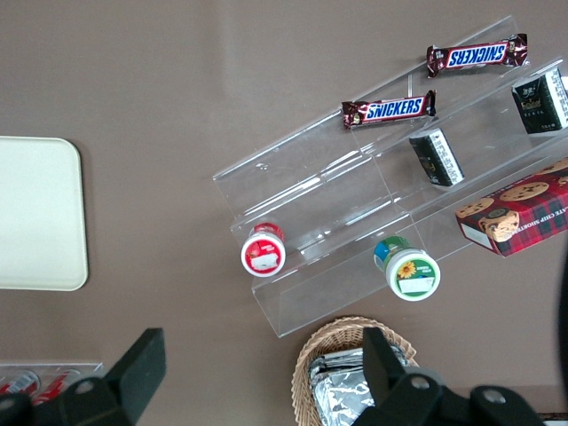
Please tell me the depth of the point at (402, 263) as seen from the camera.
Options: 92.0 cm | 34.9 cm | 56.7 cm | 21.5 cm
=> 34.9 cm
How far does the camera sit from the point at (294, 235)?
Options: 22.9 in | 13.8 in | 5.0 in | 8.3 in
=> 22.9 in
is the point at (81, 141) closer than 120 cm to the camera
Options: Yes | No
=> Yes
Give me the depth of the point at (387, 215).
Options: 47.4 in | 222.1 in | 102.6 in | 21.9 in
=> 21.9 in
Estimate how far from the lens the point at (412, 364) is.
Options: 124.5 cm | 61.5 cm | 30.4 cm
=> 61.5 cm
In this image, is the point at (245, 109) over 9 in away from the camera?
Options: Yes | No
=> Yes
